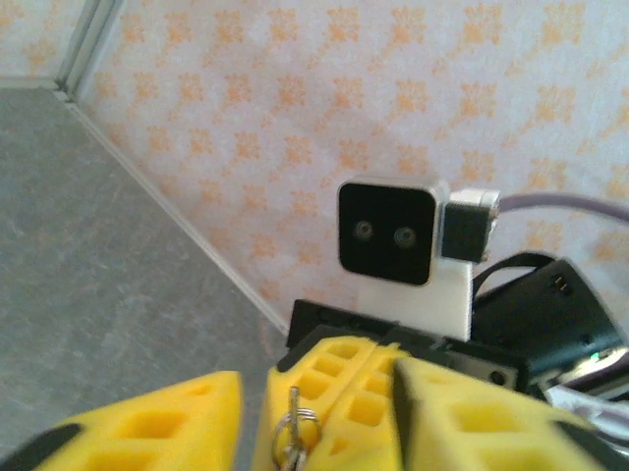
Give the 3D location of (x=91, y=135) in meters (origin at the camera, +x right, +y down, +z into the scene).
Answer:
(-0.378, -0.175, 0.665)

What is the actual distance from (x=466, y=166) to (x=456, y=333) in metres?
0.465

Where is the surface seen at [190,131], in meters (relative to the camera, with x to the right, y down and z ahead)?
(-0.219, -0.191, 0.705)

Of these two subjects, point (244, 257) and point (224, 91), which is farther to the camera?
point (244, 257)

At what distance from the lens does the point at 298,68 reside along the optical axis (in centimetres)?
60.2

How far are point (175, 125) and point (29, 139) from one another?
0.746 ft

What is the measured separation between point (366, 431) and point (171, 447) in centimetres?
5.9

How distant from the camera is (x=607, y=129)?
50.4cm

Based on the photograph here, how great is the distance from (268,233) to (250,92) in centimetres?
24.9

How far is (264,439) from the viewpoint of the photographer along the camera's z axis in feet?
0.358

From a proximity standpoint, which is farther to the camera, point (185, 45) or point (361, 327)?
point (185, 45)

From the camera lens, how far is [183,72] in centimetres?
66.7

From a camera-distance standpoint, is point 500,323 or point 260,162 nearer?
point 500,323

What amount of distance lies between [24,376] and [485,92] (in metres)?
0.650

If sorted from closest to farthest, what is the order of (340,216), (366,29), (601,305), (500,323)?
(340,216)
(601,305)
(500,323)
(366,29)

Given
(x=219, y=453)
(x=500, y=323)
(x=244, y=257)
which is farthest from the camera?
(x=244, y=257)

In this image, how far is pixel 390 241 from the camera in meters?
0.159

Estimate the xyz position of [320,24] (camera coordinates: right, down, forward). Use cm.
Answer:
(1.6, -31.5, 56.9)

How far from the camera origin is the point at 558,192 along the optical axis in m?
0.548

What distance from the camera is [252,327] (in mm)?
637

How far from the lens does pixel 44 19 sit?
61.6 centimetres

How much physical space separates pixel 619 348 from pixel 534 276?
0.051 meters

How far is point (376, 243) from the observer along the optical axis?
0.162 meters
